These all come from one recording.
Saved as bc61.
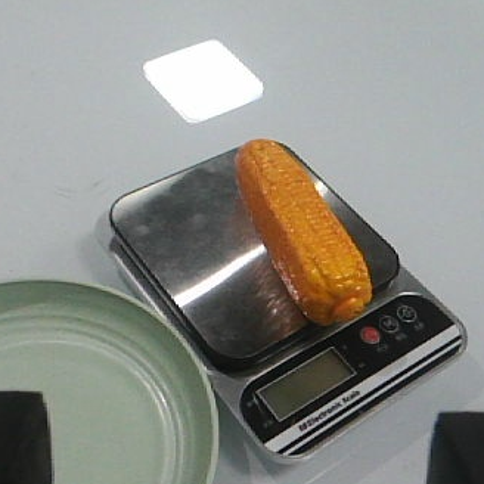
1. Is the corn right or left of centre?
Right.
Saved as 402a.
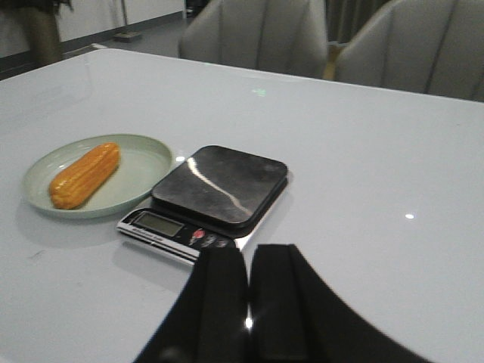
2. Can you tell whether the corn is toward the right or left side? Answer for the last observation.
Left.
